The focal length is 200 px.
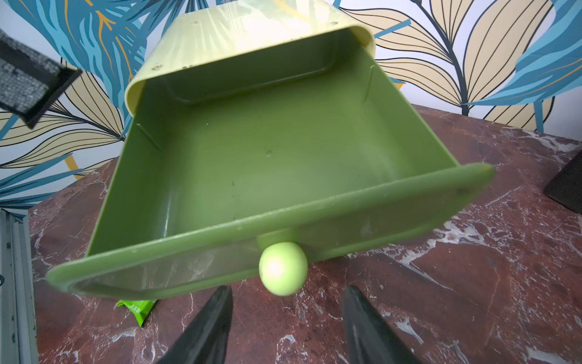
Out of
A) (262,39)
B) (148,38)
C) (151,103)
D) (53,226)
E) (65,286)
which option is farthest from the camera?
(148,38)

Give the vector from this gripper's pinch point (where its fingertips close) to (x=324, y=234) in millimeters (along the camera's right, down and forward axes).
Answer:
(18, -27, 1)

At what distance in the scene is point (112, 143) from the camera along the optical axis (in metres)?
0.551

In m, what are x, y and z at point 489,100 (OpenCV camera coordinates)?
(0.385, -0.138, 0.385)

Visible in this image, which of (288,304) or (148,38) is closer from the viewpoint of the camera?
(288,304)

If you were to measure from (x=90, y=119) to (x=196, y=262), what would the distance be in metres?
0.629

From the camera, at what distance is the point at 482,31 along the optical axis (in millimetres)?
342

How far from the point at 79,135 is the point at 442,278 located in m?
0.764

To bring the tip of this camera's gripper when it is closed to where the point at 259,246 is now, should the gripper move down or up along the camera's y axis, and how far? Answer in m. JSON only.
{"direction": "up", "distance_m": 0.022}

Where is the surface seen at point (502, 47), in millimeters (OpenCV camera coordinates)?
(359, -204, 338)

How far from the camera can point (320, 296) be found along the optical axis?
0.241 m

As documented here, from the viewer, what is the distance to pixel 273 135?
189 millimetres

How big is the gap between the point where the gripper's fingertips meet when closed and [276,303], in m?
0.173

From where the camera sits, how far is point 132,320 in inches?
10.13

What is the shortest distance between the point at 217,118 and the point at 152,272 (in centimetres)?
15.5

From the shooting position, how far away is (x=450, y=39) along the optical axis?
0.372 metres

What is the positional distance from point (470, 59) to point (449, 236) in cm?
31.8

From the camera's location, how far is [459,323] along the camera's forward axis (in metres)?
0.206

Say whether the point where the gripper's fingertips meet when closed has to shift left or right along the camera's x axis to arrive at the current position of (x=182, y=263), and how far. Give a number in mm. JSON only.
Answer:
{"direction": "left", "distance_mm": 46}

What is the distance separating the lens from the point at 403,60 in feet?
1.439

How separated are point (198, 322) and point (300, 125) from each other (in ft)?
0.516

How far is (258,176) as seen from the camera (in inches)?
6.59

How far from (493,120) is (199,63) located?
0.530 m

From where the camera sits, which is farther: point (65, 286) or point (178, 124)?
point (178, 124)

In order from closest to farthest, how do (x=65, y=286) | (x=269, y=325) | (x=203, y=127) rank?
1. (x=65, y=286)
2. (x=203, y=127)
3. (x=269, y=325)

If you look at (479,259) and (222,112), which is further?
(479,259)

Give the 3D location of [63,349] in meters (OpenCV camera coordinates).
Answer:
(-0.271, 0.194, 0.248)
